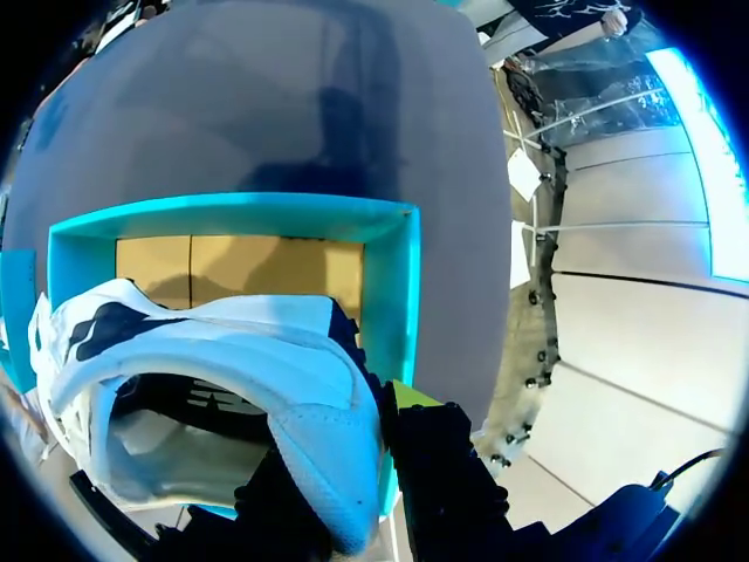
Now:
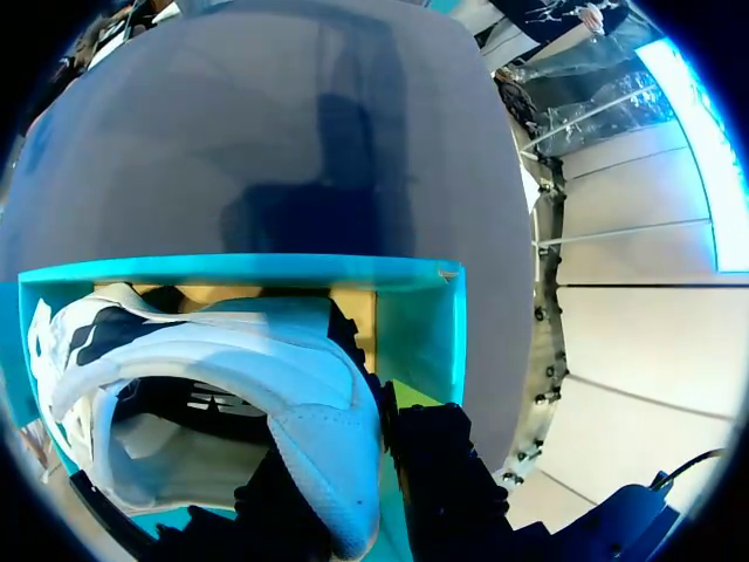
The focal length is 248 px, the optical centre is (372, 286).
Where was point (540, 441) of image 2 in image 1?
[528, 426]
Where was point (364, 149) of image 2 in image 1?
[360, 131]
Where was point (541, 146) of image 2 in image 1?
[545, 136]
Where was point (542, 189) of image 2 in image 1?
[543, 177]
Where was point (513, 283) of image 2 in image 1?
[493, 257]
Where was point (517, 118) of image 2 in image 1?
[523, 107]
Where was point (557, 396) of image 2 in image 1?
[547, 381]
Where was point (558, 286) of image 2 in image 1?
[553, 272]
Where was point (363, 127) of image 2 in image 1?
[360, 111]
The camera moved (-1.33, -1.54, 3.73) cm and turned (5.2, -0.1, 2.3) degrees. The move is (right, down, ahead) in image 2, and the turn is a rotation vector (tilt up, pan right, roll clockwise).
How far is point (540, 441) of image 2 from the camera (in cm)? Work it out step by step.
In image 1: (528, 426)
Lens distortion: too large to triangulate
Depth by eye ~ 132.8 cm
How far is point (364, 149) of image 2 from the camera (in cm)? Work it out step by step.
In image 1: (360, 131)
Lens distortion: too large to triangulate
Depth by eye ~ 24.5 cm
